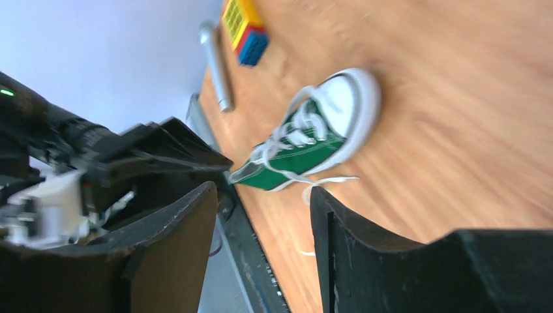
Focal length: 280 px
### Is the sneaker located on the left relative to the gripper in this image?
Nope

